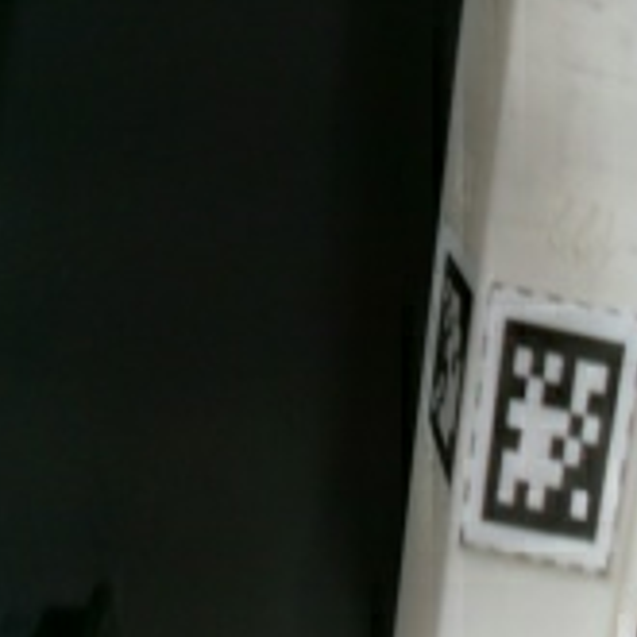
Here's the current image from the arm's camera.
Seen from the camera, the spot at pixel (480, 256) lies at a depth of 9.6cm.
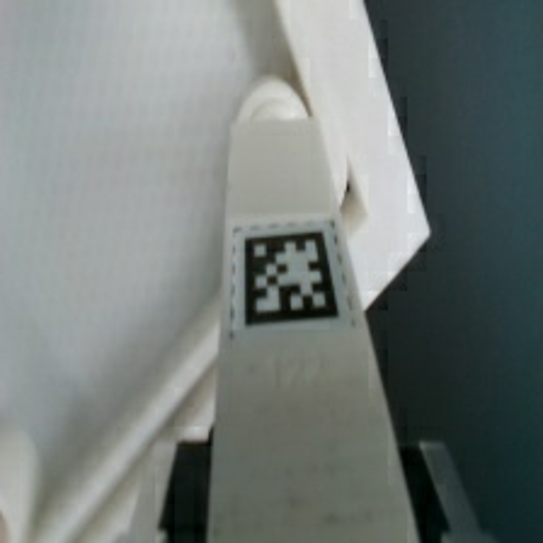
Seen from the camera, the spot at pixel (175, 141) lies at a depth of 17.2cm.
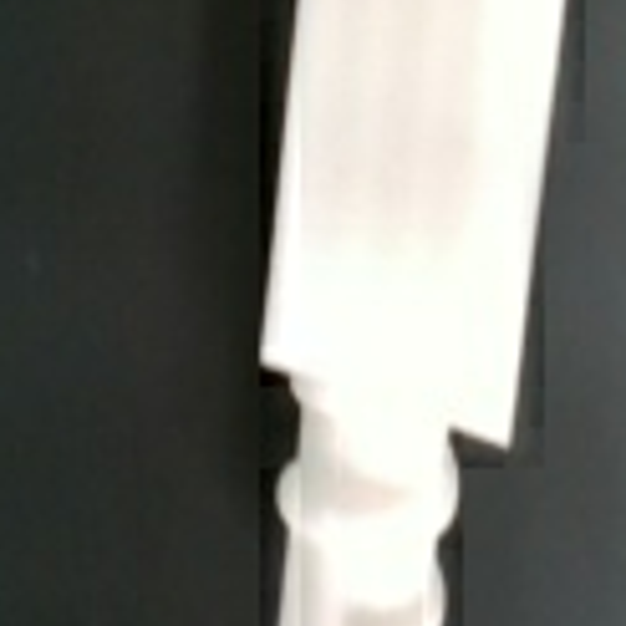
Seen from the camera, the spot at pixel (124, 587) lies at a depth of 13.1cm.
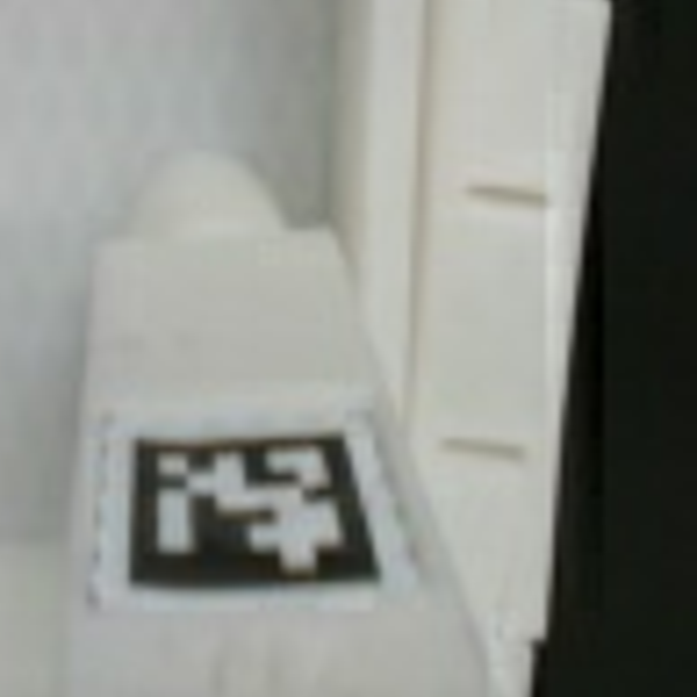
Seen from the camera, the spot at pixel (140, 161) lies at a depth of 17.1cm.
